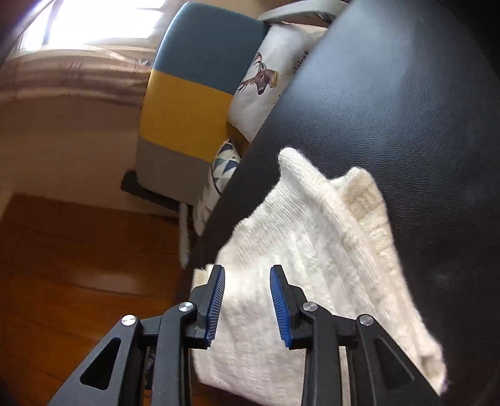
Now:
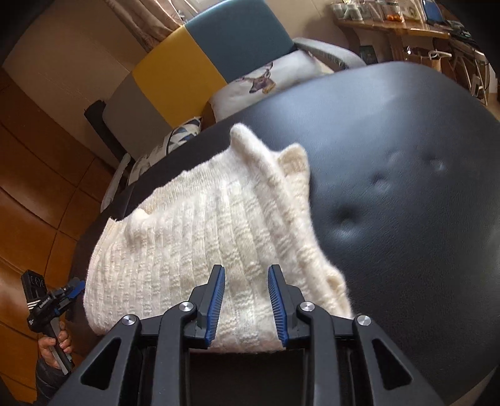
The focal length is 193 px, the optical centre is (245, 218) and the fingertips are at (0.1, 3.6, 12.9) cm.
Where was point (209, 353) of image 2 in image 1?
out of view
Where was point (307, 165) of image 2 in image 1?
[381, 200]
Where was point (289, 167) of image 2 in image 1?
[361, 207]
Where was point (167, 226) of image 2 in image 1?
[251, 297]
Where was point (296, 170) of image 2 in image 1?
[370, 210]
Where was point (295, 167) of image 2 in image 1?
[368, 206]
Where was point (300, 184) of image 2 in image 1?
[380, 231]
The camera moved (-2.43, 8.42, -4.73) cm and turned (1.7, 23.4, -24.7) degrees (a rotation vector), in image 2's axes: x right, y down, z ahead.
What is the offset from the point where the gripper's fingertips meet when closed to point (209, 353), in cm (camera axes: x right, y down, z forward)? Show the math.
Same point in image 1: out of view, so can't triangulate
Depth: about 16.6 cm
Right of the camera: about -3.8 cm
Down from the camera: about 14.4 cm
Offset = (right, down, depth) - fingertips = (-3.8, 14.4, 16.6) - (0.1, 3.6, 12.9) = (-3.9, 10.8, 3.7) cm
Between the fingers? no
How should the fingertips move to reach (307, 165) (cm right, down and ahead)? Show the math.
Same point in image 1: (381, 200)
Lens distortion: too large to triangulate
Depth: about 20.0 cm
Right of the camera: about 6.8 cm
Down from the camera: about -5.8 cm
Offset = (right, down, depth) - fingertips = (6.8, -5.8, 20.0) - (0.1, 3.6, 12.9) = (6.7, -9.4, 7.1) cm
Between the fingers? no
